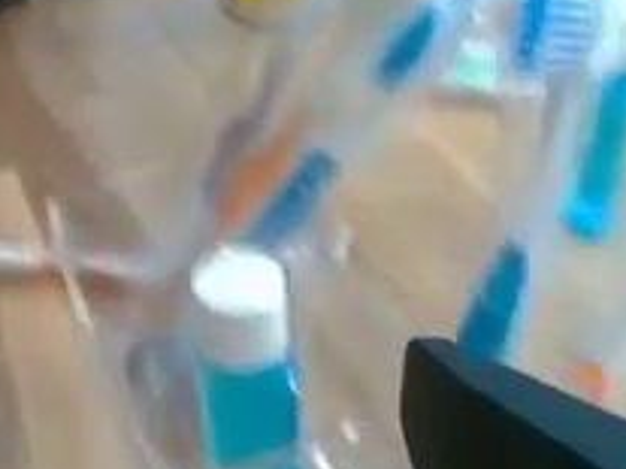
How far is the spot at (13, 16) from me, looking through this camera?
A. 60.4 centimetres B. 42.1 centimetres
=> A.
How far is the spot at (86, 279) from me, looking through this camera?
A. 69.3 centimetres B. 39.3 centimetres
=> B.
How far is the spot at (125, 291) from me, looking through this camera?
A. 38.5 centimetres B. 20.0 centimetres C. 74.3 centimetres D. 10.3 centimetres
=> A.
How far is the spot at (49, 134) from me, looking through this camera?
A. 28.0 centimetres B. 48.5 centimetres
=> B.
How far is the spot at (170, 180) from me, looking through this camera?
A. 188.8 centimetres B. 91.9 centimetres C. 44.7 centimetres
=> C.
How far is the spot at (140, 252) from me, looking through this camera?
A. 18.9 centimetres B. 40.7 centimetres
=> B.
